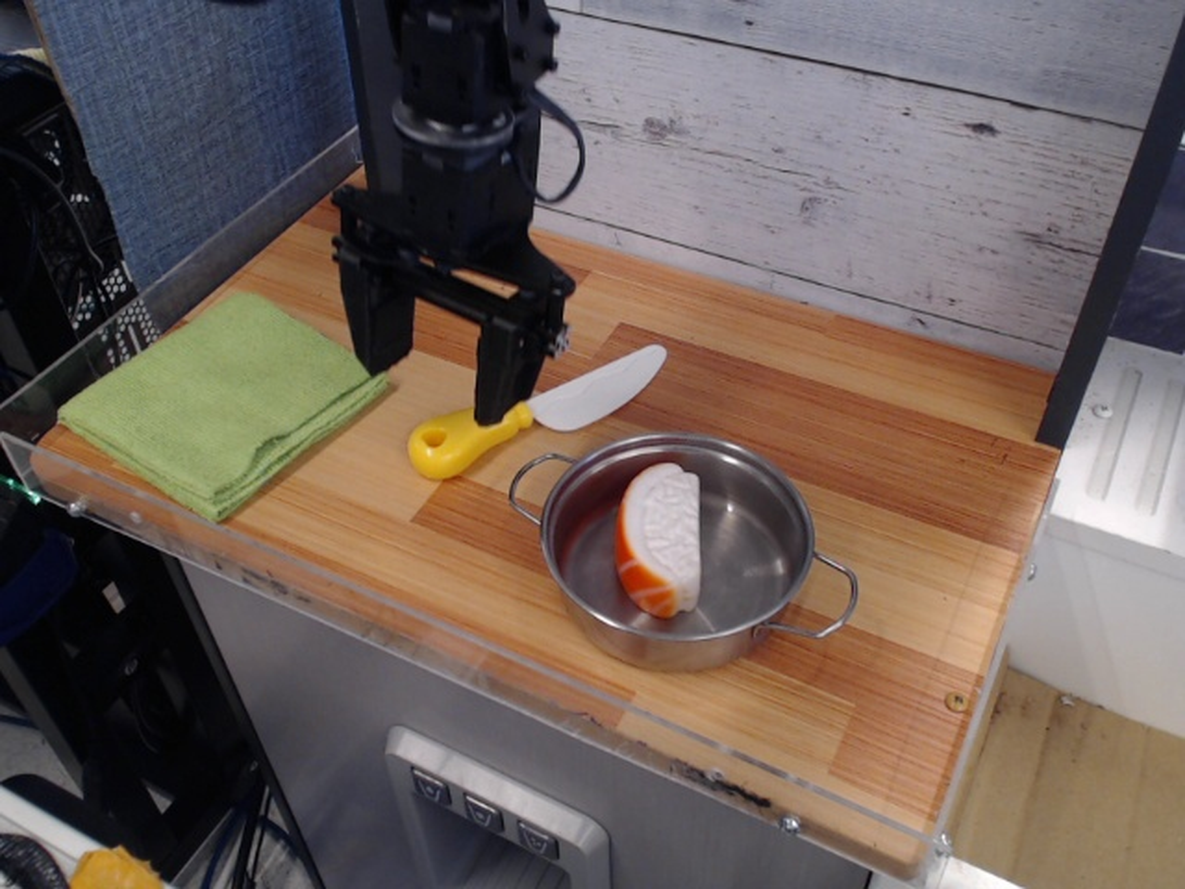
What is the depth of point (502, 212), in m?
0.40
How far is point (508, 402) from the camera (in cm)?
41.1
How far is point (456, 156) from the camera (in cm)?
36.5
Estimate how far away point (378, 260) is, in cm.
41.4
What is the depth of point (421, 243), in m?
0.39
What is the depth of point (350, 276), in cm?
41.6
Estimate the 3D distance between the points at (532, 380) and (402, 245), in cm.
7.1
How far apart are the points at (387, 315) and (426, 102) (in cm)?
9.8
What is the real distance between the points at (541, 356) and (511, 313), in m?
0.03
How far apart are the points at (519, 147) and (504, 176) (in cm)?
1.2
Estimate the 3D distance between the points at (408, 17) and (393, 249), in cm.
9.7
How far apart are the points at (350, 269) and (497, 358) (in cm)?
6.7
